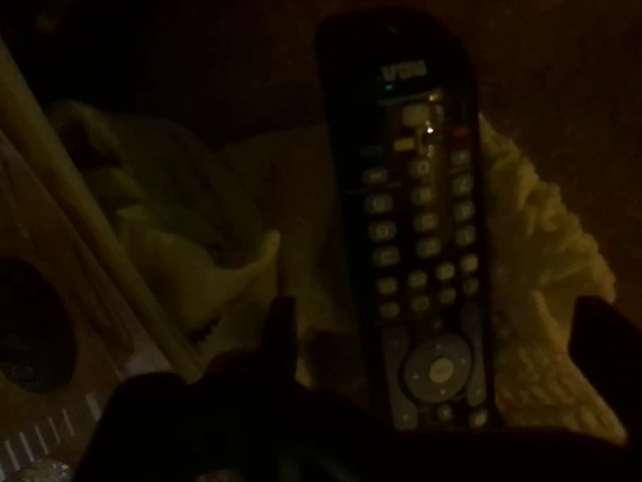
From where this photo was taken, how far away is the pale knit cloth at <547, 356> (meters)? 0.176 meters
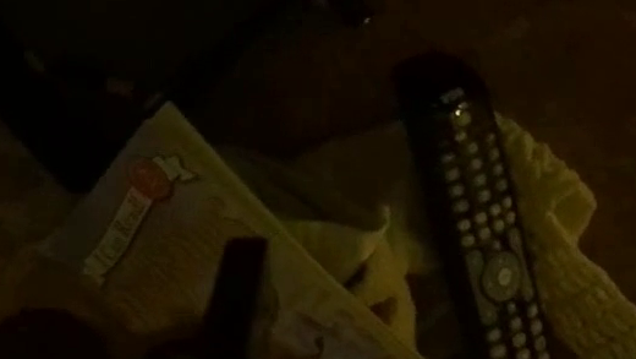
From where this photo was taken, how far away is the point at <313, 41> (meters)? 0.485 meters
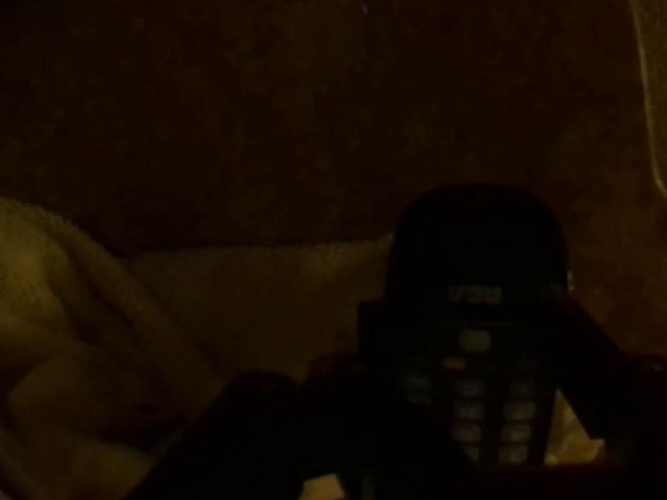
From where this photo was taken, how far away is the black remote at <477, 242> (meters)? 0.146 meters
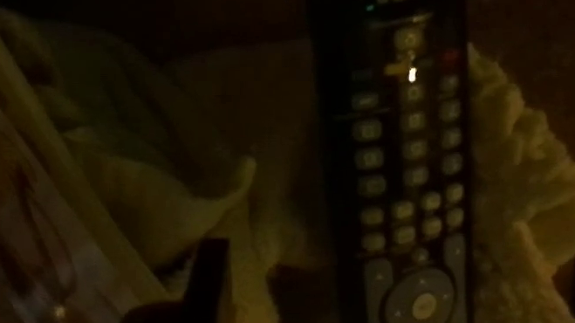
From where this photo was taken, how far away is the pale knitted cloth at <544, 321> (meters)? 0.216 meters
